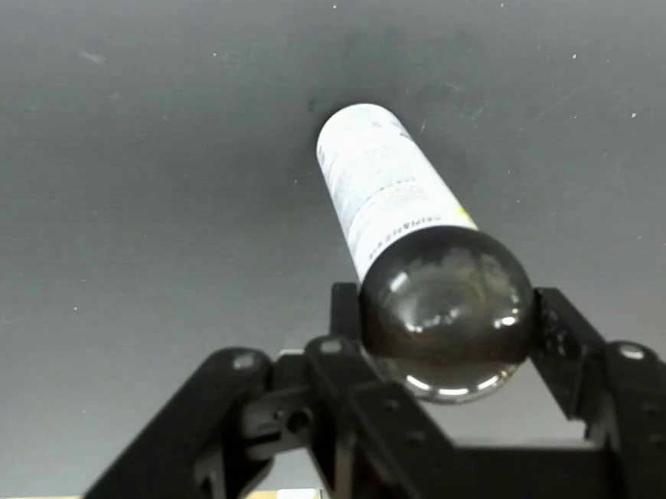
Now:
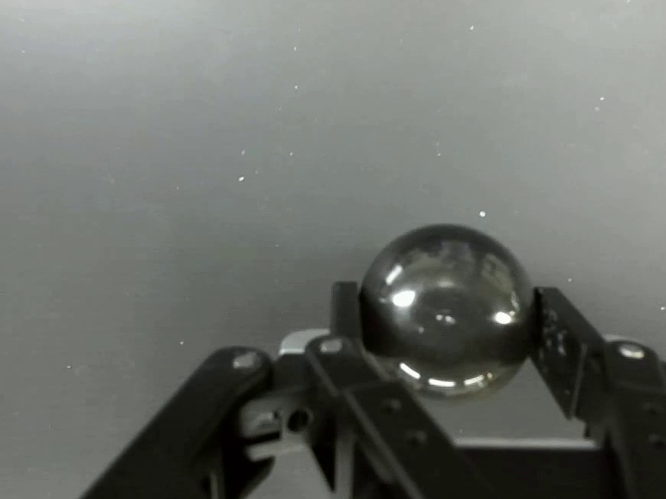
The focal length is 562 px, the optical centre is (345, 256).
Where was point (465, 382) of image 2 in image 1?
moved
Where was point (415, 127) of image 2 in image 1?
out of view
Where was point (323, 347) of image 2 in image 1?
on the gripper
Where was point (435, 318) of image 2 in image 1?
moved
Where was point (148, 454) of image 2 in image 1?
on the gripper
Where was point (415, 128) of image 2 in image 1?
out of view
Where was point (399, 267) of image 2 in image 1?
moved
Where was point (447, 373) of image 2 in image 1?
moved
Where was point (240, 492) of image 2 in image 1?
on the gripper
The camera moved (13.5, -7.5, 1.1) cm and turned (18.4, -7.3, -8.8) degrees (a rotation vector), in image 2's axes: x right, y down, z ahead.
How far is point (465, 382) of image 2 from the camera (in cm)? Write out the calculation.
Same point in image 1: it moved, so can't triangulate
Estimated depth ≈ 15.3 cm
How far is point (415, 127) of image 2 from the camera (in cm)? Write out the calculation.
Same point in image 1: out of view, so can't triangulate
Estimated depth ≈ 27.0 cm
